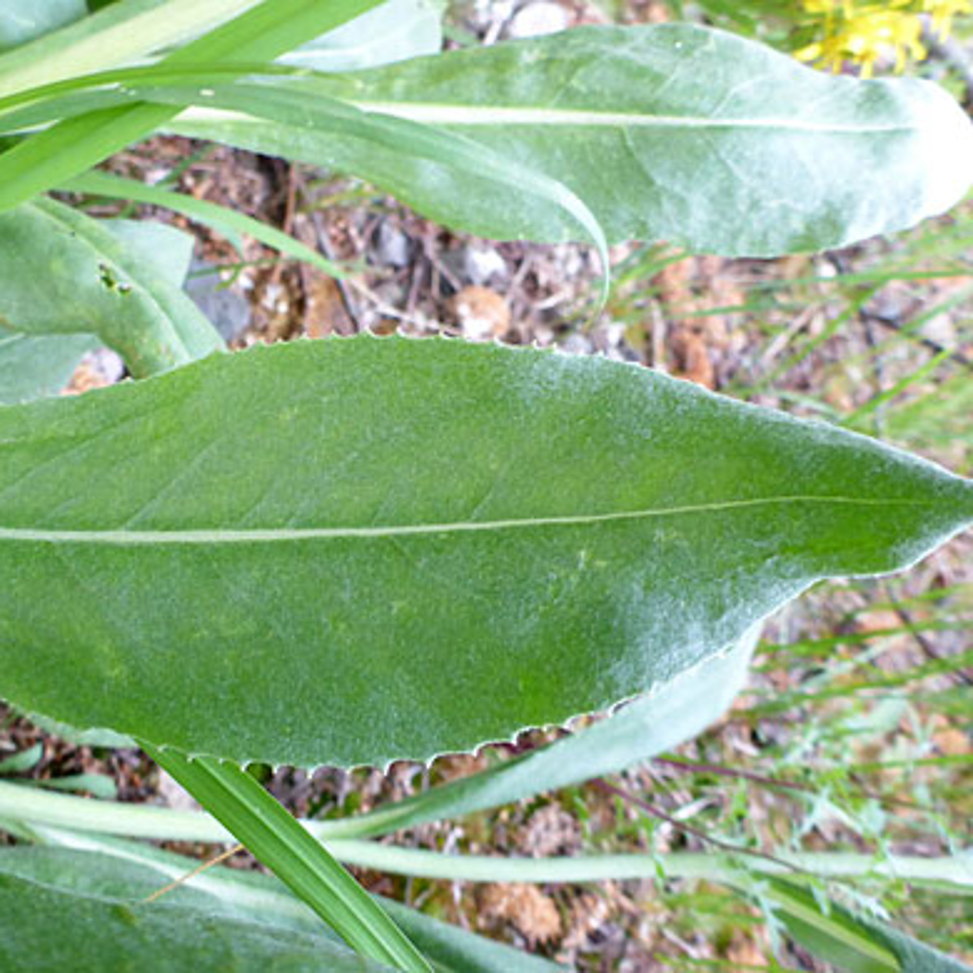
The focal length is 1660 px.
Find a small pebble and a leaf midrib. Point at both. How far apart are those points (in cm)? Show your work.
Small pebble: at (218, 300), depth ≈ 34.0 cm
Leaf midrib: at (560, 116), depth ≈ 29.0 cm
Gap across the image ≈ 6.8 cm
Depth gap = 34.0 - 29.0 = 5.0 cm
Total distance = √(gap across the image² + depth gap²) = √(6.8² + 5.0²) = 8.4 cm
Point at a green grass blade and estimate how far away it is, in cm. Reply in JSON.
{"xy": [203, 215], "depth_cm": 27.1}
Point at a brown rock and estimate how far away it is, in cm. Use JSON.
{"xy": [522, 911], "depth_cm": 35.1}
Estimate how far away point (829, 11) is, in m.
0.342
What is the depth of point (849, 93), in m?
0.293
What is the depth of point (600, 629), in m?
0.208
